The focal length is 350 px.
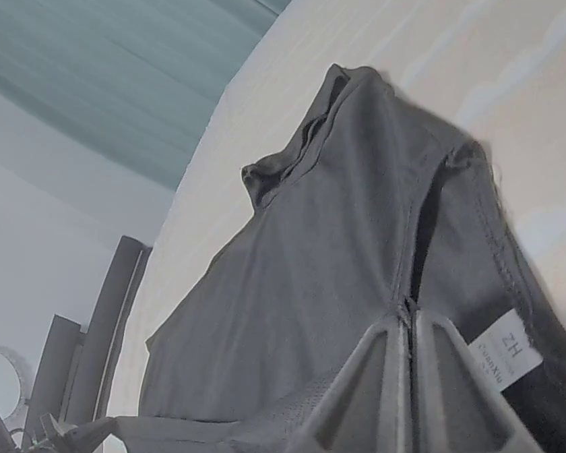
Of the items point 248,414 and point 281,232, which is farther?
point 281,232

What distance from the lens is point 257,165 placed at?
33.6 cm

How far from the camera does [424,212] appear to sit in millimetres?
147

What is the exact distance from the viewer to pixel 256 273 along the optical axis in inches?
11.75

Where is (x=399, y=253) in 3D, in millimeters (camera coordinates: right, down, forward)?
(50, 13, 151)

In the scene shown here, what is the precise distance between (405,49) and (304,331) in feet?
0.68

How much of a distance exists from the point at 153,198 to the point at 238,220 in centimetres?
239.6

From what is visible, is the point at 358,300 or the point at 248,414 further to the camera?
the point at 248,414

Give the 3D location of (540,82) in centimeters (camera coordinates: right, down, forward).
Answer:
(10.9, -5.9, 11.4)

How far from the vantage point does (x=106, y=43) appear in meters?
1.75

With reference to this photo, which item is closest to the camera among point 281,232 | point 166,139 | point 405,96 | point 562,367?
point 562,367

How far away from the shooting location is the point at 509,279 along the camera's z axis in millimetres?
103

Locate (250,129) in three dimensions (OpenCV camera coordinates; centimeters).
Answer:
(-6.1, -16.5, 61.1)

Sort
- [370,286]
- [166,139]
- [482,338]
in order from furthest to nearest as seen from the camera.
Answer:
[166,139]
[370,286]
[482,338]

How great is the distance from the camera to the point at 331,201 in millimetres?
230

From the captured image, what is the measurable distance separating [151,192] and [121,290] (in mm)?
754

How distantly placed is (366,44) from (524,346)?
298 mm

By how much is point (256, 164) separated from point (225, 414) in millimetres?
209

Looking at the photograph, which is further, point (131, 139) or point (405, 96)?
point (131, 139)

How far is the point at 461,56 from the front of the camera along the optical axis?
0.17 m

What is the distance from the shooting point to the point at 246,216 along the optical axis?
404mm

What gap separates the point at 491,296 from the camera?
0.349 feet
